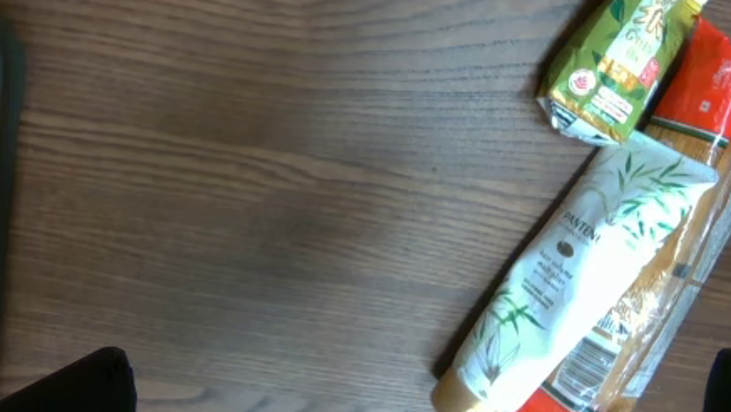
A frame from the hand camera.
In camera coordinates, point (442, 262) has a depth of 0.36 metres.
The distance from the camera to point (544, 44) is 0.33 metres.
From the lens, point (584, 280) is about 0.31 metres away.
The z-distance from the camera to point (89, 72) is 0.34 metres.
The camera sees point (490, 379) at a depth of 0.32 metres.
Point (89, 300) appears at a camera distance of 0.36 metres.
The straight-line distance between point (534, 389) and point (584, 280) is 0.08 metres.
